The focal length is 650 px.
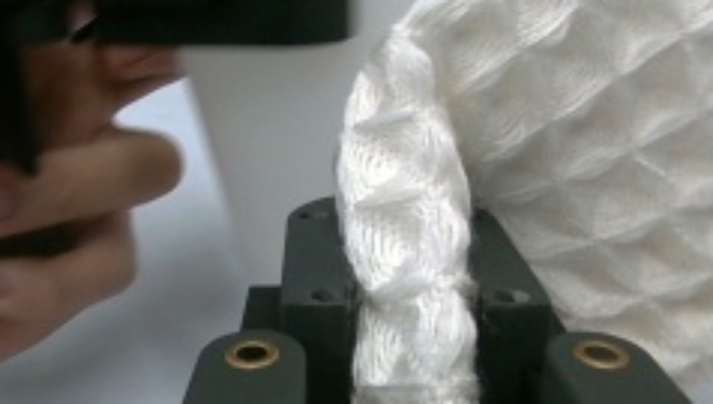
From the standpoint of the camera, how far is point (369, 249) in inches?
3.30

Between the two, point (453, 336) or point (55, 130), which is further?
point (55, 130)

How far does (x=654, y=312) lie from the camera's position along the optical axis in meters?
0.120

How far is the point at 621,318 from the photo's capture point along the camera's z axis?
0.122 m

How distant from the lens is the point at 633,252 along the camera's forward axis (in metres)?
0.117

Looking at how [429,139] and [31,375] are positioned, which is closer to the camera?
[429,139]

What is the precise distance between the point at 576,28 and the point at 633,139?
22 millimetres

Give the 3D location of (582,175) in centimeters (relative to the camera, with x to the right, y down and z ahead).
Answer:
(3.8, -0.4, 11.1)

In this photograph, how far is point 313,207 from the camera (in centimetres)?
10.6

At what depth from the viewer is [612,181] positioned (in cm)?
11.1

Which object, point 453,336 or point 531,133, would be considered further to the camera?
point 531,133

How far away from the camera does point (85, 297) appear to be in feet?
0.578

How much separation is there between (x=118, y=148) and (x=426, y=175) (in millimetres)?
116

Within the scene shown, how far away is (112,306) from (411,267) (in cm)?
20.1

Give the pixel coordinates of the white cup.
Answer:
(301, 142)

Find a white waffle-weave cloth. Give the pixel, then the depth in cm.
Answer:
(627, 160), 10.8 cm

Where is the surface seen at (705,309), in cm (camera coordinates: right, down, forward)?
(6.2, 1.9, 11.7)

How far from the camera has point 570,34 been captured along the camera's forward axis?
97 mm

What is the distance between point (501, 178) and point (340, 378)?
0.160 feet
